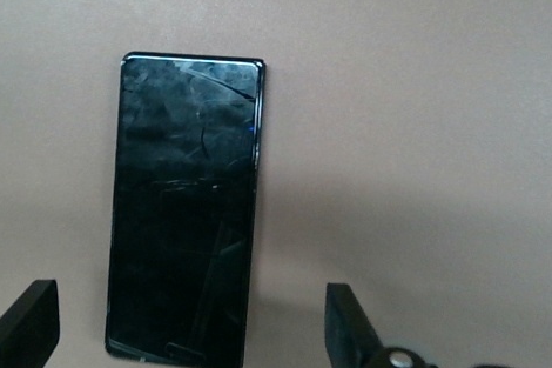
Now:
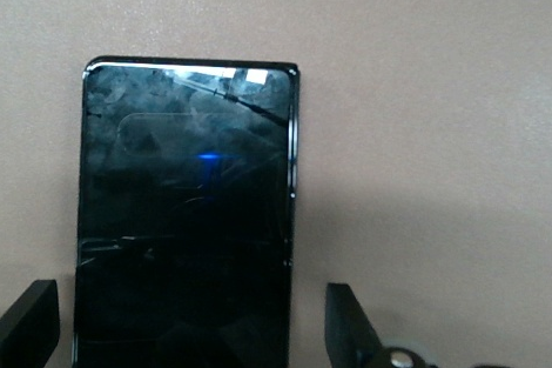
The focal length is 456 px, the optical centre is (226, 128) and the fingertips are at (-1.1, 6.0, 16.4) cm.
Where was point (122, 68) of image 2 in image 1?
[147, 60]
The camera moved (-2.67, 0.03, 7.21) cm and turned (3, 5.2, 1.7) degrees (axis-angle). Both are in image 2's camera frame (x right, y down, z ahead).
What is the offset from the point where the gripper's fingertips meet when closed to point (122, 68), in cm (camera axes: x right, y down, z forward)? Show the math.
In image 1: (147, 60)
Lens distortion: small, but there's too little parallax to triangulate reliably
Estimated depth: about 15.0 cm
Right of the camera = (x - centre x) * depth / focal length = (122 - 226) * 15.0 / 456 = -3.4 cm
Down from the camera = (y - centre y) * depth / focal length = (68 - 128) * 15.0 / 456 = -2.0 cm
Offset = (right, down, depth) - fingertips = (-3.4, -2.0, 15.0) - (-1.1, 6.0, 16.4) = (-2.3, -8.0, -1.4) cm
Is that point where the fingertips would close? no
